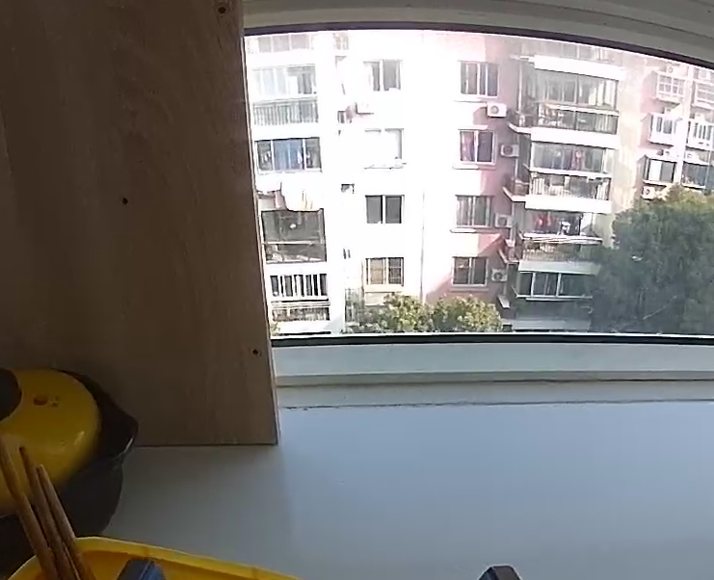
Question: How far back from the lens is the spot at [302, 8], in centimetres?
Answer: Estimated at 38.4 centimetres.

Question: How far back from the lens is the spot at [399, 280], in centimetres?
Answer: Estimated at 53.2 centimetres.

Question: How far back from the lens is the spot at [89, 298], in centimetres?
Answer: Estimated at 40.7 centimetres.

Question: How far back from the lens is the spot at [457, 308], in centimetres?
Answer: Estimated at 54.4 centimetres.

